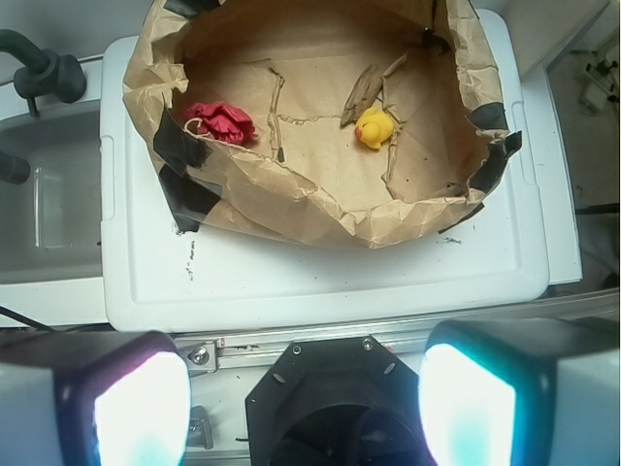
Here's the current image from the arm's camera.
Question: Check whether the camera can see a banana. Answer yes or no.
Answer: No.

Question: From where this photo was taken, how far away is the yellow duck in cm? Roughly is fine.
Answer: The yellow duck sits about 28 cm away.

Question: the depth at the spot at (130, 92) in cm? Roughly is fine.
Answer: 20 cm or so.

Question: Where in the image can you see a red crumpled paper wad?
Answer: (223, 119)

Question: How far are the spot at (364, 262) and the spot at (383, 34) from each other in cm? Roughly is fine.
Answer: roughly 22 cm

